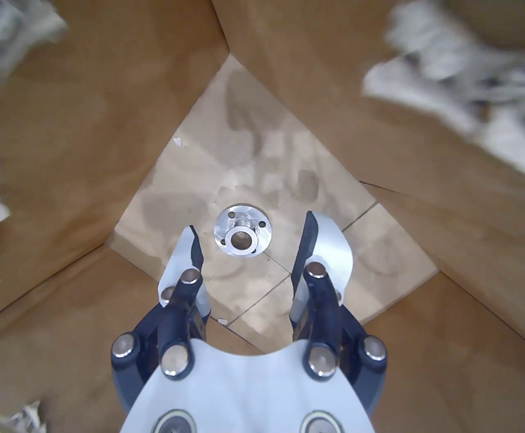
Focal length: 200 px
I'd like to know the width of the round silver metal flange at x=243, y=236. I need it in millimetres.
56 mm wide.
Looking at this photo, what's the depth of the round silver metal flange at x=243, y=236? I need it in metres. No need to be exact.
It's about 0.19 m away.
